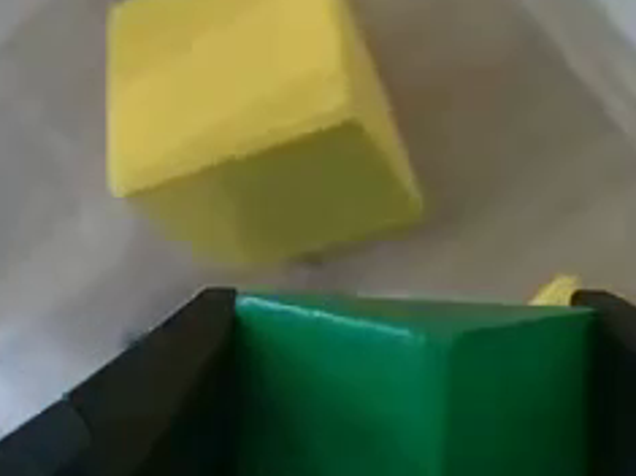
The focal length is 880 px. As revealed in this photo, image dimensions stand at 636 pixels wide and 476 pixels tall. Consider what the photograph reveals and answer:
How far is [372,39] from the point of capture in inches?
4.34

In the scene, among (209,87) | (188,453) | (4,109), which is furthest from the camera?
(4,109)

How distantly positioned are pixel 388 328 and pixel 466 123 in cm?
4.0

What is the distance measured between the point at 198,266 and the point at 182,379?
0.158 feet

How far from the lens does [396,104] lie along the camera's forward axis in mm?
113

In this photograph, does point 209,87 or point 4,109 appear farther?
point 4,109

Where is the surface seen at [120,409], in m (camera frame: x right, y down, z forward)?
(-0.017, 0.014, 0.075)

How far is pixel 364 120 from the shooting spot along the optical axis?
0.314 feet

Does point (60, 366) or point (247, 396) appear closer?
point (247, 396)

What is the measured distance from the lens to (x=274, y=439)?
9.1 cm

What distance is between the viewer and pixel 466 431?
0.082m

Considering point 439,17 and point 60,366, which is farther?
point 60,366

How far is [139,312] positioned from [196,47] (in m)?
0.046

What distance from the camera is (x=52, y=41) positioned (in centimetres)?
11.8

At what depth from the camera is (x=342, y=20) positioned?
101mm

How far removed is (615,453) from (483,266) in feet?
0.115

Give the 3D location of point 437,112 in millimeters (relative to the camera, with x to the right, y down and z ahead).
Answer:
(15, -16, 112)

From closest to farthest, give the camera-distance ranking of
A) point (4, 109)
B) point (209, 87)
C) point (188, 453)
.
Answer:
point (188, 453) → point (209, 87) → point (4, 109)

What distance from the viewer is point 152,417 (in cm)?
7.3

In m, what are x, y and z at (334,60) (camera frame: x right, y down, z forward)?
(0.002, -0.020, 0.096)

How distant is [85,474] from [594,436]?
0.184ft

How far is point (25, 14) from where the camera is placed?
0.386 ft
